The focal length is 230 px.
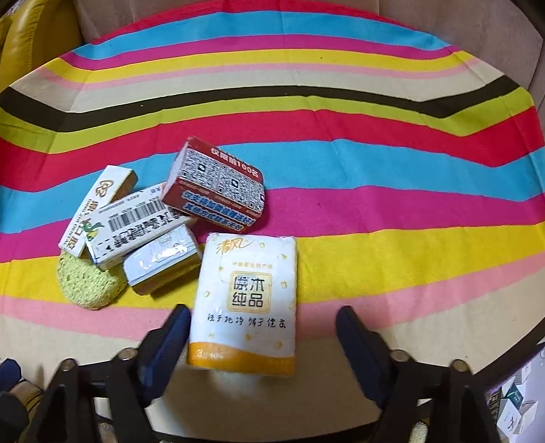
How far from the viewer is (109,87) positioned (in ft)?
0.922

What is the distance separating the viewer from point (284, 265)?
0.116m

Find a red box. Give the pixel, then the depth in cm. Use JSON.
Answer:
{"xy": [216, 186], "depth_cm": 12.5}

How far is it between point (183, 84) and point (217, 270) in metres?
0.326

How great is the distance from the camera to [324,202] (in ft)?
0.569

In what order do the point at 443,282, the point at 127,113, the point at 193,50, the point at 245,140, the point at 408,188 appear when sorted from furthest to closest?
the point at 193,50 → the point at 127,113 → the point at 245,140 → the point at 408,188 → the point at 443,282

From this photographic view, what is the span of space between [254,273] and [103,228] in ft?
0.300

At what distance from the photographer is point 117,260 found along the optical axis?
0.374 ft

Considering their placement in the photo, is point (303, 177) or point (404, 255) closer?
point (404, 255)

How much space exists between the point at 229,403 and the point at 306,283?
0.281 ft

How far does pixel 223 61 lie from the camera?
12.98 inches

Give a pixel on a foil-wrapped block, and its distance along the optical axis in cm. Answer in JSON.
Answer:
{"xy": [161, 261], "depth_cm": 11.5}

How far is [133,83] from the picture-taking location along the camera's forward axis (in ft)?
0.965

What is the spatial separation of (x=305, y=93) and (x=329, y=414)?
34.6 centimetres

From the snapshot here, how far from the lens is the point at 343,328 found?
3.81 inches

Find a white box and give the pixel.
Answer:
[95,204]

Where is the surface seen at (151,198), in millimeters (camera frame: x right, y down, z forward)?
(-75, -16, 130)

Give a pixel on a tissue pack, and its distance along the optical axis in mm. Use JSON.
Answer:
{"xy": [246, 303], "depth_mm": 103}

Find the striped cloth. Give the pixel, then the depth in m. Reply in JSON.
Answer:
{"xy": [342, 195], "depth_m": 0.178}

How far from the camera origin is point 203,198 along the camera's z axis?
126 millimetres

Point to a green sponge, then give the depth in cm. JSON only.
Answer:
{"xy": [86, 282], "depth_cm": 11.9}

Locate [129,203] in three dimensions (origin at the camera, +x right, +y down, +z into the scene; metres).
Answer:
(-0.086, -0.013, 0.121)

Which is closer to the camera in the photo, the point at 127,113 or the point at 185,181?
the point at 185,181
